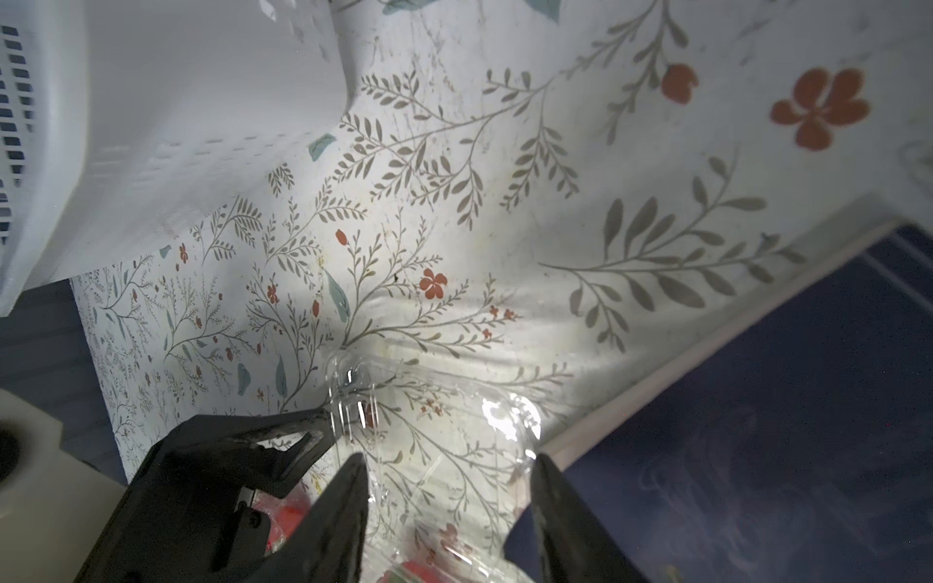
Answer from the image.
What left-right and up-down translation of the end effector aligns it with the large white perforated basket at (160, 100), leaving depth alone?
Left 79 millimetres; up 90 millimetres.
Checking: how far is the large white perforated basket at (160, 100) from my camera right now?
88 millimetres.
